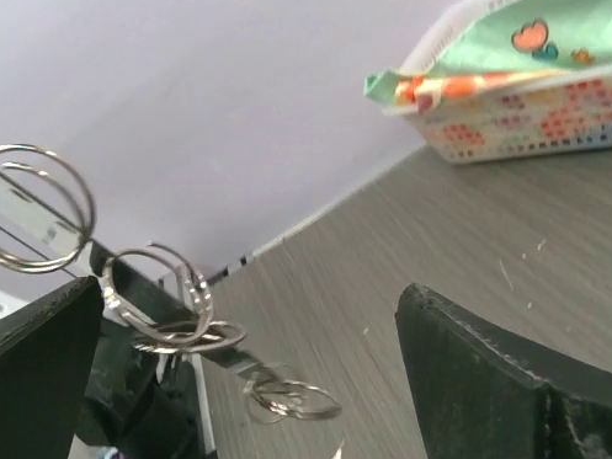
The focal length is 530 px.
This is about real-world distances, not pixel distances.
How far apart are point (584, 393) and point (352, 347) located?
0.417 m

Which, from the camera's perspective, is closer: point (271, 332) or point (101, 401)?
point (101, 401)

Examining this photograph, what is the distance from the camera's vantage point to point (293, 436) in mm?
438

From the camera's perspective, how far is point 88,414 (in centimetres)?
39.2

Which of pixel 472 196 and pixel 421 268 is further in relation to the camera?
pixel 472 196

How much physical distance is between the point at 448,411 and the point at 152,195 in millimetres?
646

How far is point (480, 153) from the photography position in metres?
0.579

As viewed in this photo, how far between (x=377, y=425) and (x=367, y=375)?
0.048 metres

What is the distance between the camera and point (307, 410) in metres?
0.445

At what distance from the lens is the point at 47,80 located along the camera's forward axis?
61.0 centimetres

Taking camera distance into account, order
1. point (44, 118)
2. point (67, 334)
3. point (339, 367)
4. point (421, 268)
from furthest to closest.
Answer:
point (44, 118) → point (421, 268) → point (339, 367) → point (67, 334)

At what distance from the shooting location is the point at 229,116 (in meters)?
0.689

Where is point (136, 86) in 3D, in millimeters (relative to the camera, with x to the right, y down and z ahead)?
(-210, -177, 641)

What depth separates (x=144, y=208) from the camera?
0.713 m

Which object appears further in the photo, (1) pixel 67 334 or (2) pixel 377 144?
(2) pixel 377 144

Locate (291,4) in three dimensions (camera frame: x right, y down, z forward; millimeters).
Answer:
(-19, -275, 649)

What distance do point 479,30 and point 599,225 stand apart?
0.192 meters

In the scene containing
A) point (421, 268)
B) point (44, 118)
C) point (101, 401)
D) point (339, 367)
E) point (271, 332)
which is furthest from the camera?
point (44, 118)

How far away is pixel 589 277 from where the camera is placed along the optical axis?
42.3 centimetres

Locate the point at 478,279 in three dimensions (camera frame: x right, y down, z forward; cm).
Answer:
(14.7, 4.4, 47.3)

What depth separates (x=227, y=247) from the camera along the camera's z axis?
30.40 inches

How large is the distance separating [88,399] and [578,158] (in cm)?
48.5

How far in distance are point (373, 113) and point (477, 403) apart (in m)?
0.672
